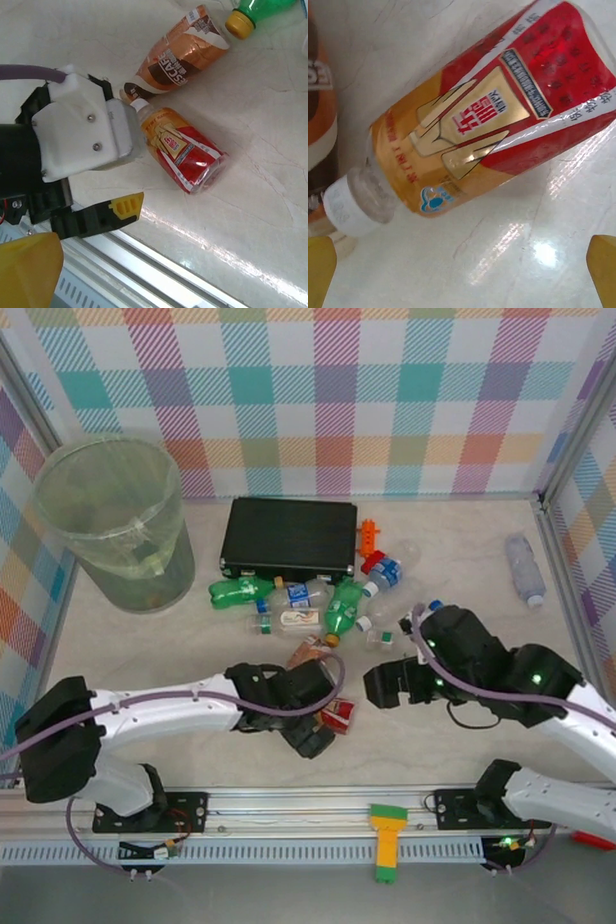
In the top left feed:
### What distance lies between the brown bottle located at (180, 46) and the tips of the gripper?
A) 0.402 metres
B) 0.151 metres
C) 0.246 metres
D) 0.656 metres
C) 0.246 metres

